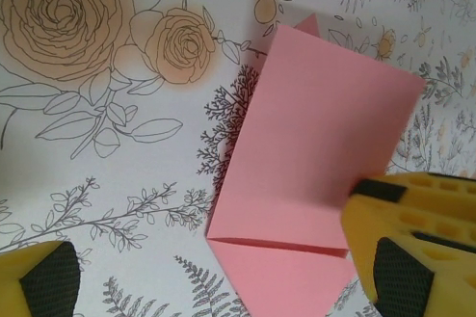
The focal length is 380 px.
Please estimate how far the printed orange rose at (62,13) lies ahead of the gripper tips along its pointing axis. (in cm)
Roughly 3.8 cm ahead of the tips.
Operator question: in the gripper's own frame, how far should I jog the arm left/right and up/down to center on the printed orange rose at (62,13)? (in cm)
Go 4.6 cm to the left and 5.2 cm up.
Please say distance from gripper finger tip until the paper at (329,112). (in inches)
It measures 3.7 in.
